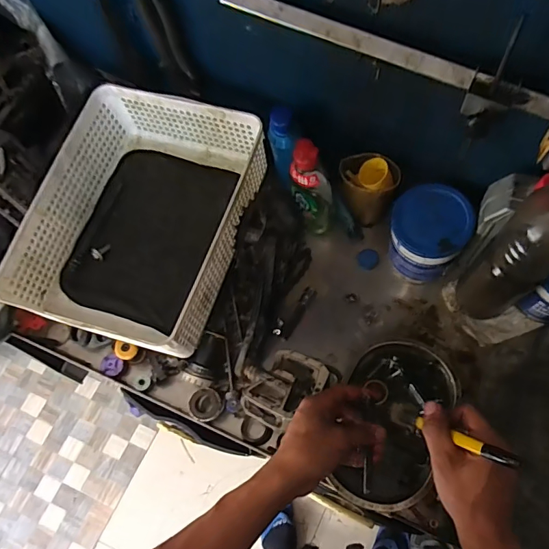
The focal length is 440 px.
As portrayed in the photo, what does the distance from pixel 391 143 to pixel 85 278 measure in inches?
17.74

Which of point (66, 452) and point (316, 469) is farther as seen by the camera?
point (66, 452)

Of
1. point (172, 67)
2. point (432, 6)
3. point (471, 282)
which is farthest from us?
point (172, 67)

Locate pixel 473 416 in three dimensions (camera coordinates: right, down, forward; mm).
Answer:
(196, 139, 394)

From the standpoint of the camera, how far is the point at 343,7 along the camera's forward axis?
1.531 ft

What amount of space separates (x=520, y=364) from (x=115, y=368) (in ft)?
1.824

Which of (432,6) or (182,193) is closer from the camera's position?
(432,6)

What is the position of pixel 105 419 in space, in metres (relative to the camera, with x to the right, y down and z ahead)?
(-0.547, 0.488, 1.461)

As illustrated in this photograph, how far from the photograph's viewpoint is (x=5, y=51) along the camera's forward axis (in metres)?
0.747

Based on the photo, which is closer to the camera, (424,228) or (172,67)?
(424,228)

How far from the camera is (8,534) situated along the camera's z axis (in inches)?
52.91

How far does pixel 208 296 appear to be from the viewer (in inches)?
22.82

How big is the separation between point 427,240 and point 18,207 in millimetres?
521

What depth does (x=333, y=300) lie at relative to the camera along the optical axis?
2.116 ft

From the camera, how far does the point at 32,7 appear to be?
75.9cm

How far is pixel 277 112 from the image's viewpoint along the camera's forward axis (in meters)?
0.588

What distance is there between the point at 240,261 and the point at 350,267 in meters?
0.172

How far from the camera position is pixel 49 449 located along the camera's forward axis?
1448 mm

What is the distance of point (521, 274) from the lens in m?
0.451

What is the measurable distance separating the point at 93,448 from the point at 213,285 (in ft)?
3.699

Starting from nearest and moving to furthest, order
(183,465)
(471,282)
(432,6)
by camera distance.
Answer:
(432,6)
(471,282)
(183,465)

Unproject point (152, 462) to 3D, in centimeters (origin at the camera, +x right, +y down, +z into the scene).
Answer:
(-38.7, 60.8, 138.3)

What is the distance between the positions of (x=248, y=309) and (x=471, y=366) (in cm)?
32.8
